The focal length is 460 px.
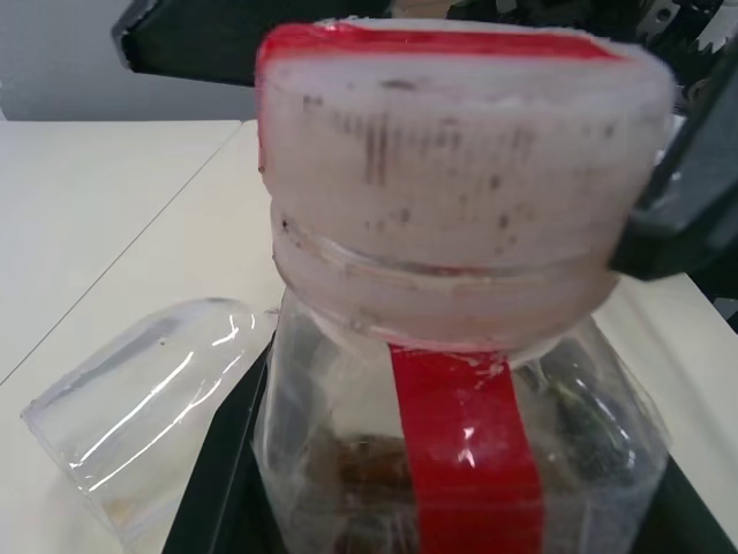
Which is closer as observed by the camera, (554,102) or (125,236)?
(554,102)

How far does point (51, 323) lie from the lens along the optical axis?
0.907ft

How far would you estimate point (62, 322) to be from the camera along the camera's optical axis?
0.277 metres

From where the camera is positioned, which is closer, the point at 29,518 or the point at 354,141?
the point at 354,141

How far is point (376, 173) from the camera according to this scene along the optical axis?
0.184ft

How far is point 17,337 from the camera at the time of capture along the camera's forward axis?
10.50 inches

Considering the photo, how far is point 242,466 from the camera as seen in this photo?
2.42 inches

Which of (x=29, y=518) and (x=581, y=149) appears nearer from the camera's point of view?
(x=581, y=149)

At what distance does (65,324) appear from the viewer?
0.903 ft

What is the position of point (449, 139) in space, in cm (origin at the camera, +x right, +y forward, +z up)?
(0.9, 5.2, 1.6)

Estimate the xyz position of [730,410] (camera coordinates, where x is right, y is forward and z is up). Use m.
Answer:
(0.169, 0.207, -0.060)

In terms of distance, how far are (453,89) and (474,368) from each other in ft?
0.112

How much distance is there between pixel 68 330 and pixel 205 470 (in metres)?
0.262

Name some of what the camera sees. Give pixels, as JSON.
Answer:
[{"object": "wine glass", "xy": [137, 404]}]

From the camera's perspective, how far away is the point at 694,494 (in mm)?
63

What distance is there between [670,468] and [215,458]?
65 mm

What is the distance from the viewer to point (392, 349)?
60 mm

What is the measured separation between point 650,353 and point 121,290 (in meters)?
0.322
